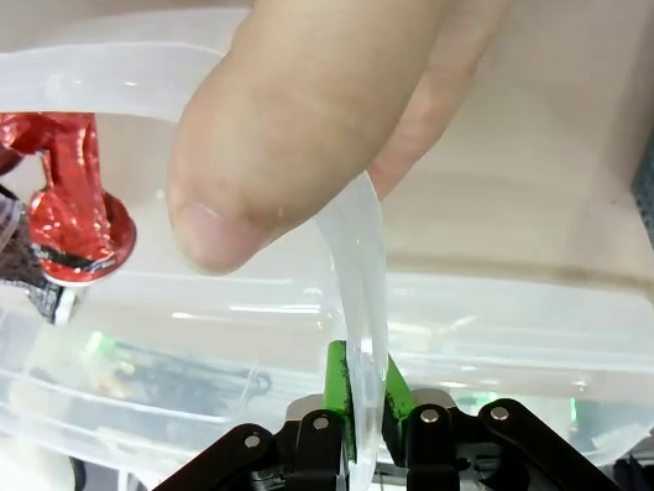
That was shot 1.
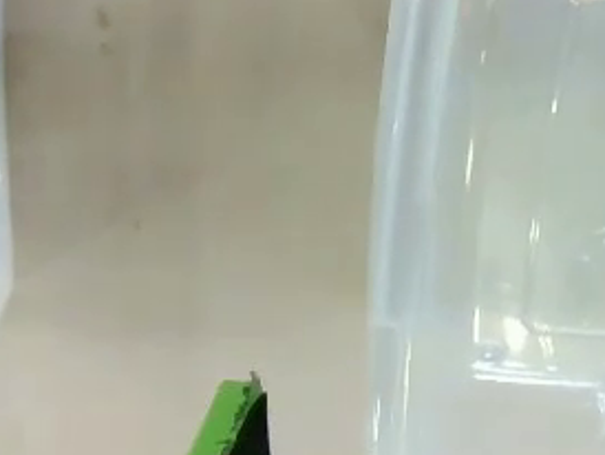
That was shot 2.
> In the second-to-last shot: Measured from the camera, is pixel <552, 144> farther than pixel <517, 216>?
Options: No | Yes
No
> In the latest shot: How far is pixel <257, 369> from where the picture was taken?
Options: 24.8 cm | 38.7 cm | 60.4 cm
38.7 cm
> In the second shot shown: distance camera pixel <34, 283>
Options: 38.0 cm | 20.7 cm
38.0 cm
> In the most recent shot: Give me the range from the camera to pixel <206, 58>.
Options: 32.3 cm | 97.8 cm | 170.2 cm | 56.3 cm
32.3 cm
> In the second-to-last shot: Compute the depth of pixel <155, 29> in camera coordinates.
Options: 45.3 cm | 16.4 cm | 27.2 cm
27.2 cm
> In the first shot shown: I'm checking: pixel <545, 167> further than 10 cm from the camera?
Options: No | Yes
Yes
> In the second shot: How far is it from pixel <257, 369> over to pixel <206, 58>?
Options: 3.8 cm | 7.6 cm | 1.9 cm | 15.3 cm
15.3 cm
